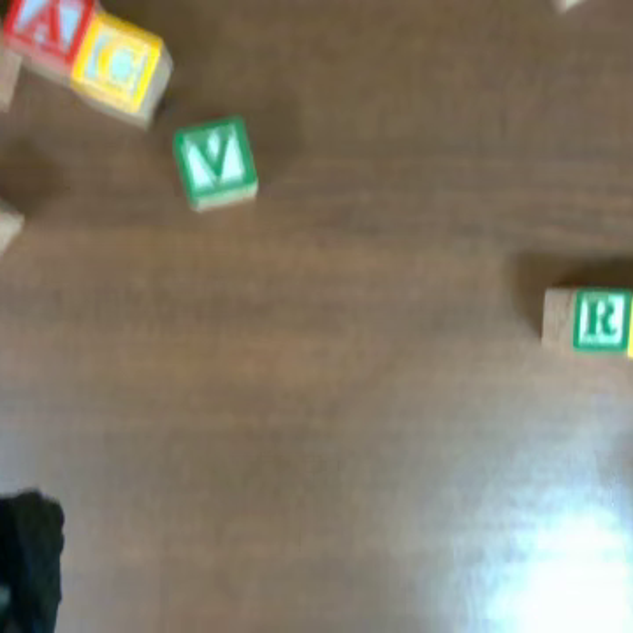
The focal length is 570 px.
object width the green-faced cube seen at 210,146 (mm): 31
the green-faced cube seen at 210,146 distance from viewpoint (mm): 246
